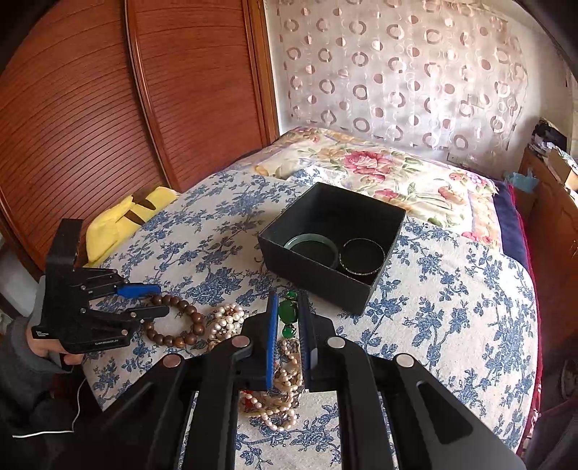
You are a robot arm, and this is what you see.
1. So how far away from us is the curtain at (397, 72) in this picture?
1.254 m
2. Along the camera's optical axis, how much farther is point (434, 85) than point (358, 238)?
0.869 m
3. I wonder if point (402, 86) is further away from the camera than the open black box at (332, 250).
yep
4. Camera-wise, point (164, 364) or point (296, 120), which is closer?
point (164, 364)
5. Depth-wise, point (166, 410) or point (292, 162): which comes first?
point (166, 410)
